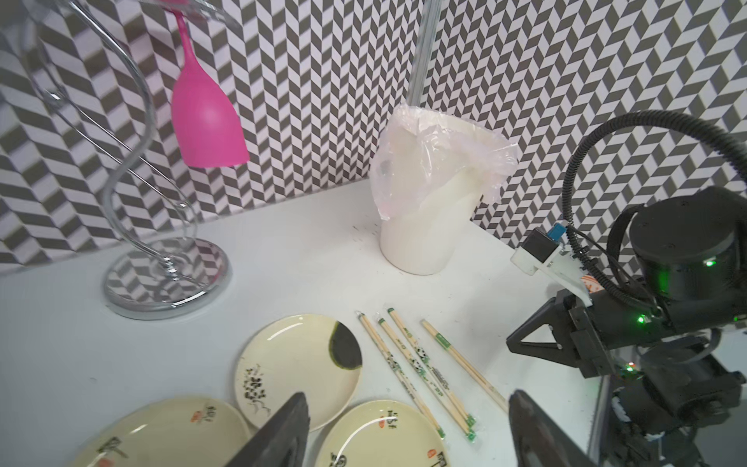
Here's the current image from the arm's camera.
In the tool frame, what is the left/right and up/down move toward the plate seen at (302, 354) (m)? The alignment correction needed for the plate seen at (302, 354) in the gripper's own frame is 0.131 metres left and 0.196 metres down.
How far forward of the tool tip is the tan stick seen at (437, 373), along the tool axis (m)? About 0.203 metres, forward only.
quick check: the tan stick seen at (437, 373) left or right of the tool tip Right, I think.
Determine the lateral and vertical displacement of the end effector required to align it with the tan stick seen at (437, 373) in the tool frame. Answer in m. It's 0.059 metres right and 0.234 metres down in the gripper's frame.
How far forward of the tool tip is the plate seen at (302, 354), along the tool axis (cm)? I'd say 20.0 centimetres.
